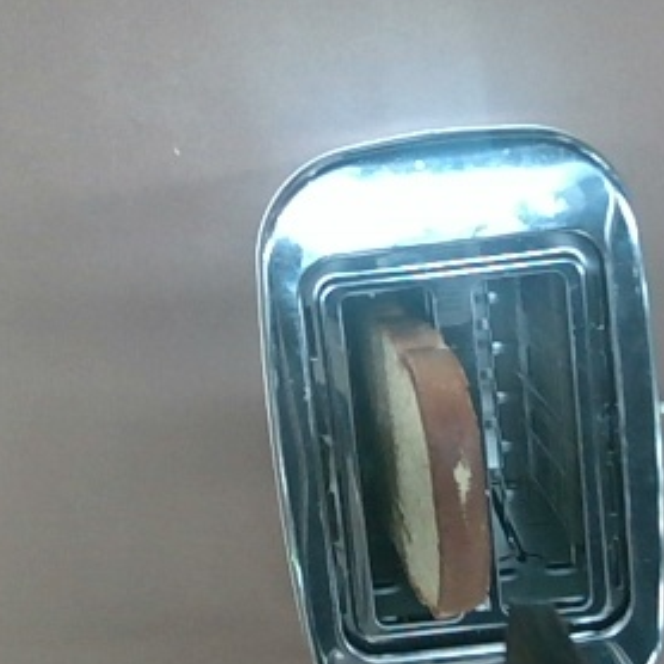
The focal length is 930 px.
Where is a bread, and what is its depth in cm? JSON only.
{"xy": [423, 407], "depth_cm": 32.2}
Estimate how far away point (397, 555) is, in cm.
38.6
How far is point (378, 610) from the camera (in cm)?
38.8
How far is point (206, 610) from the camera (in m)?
0.576
